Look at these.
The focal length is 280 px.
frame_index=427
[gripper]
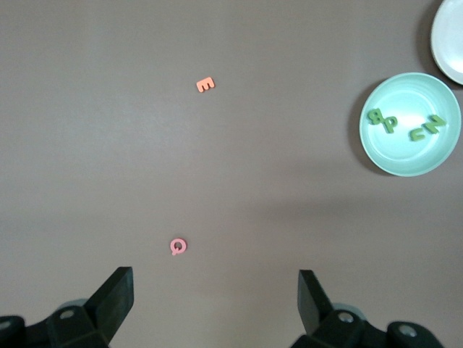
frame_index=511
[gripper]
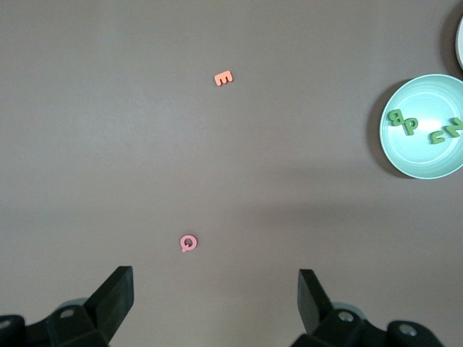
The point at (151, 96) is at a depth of 54.1 centimeters.
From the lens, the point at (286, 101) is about 54.5 centimeters away.
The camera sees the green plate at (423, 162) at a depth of 55.5 centimeters.
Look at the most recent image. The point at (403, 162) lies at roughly 55.0 centimeters from the camera.
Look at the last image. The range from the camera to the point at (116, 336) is 60.0 centimeters.
